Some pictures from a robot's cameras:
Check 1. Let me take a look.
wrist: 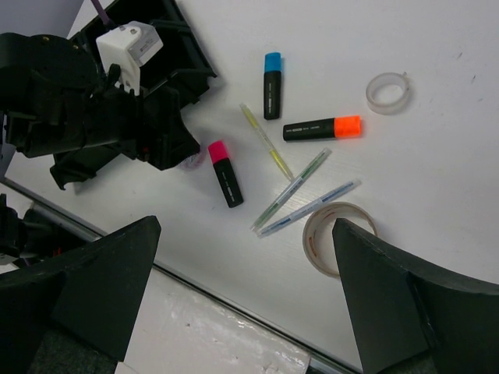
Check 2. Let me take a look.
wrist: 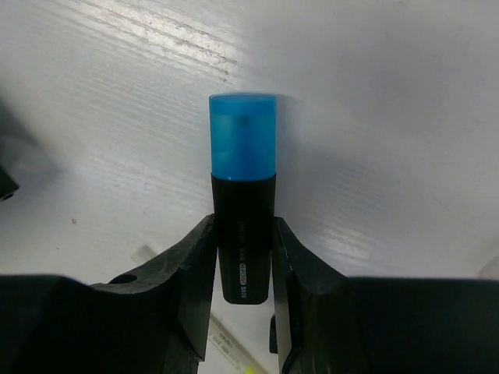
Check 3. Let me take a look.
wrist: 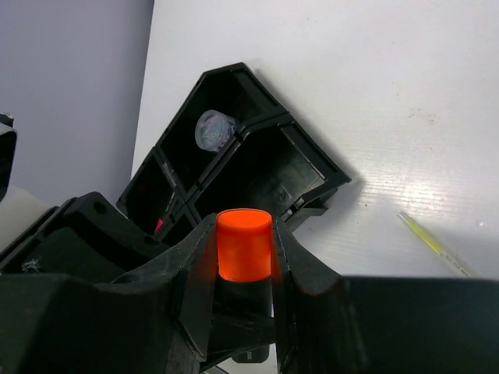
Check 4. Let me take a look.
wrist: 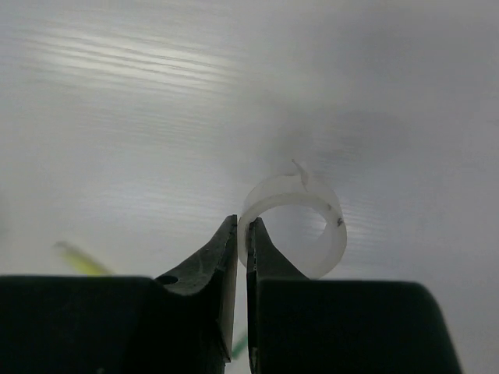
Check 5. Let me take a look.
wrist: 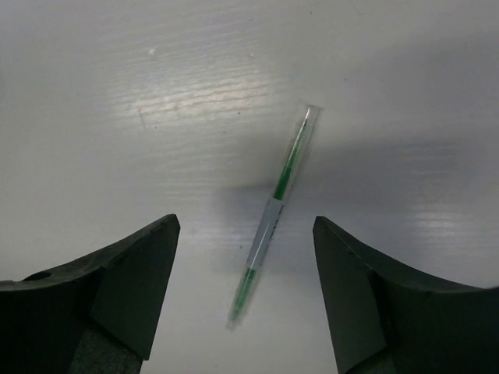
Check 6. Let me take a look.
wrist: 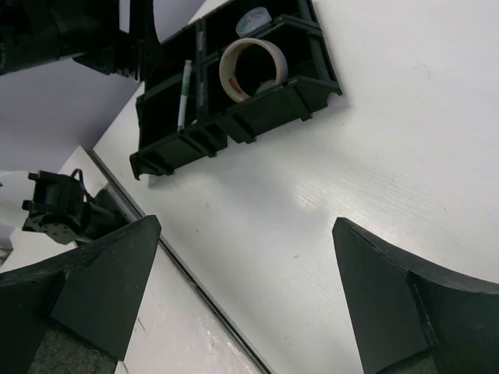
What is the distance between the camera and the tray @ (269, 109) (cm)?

Roughly 40.2 centimetres

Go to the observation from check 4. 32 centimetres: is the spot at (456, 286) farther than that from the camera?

No

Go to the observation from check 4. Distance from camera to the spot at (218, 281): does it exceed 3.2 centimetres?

Yes

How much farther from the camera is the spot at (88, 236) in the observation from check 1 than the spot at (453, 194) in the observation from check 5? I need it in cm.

38.1 centimetres

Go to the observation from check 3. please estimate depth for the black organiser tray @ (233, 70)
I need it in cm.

Roughly 43.5 centimetres

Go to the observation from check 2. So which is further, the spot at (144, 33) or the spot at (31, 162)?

The spot at (31, 162)

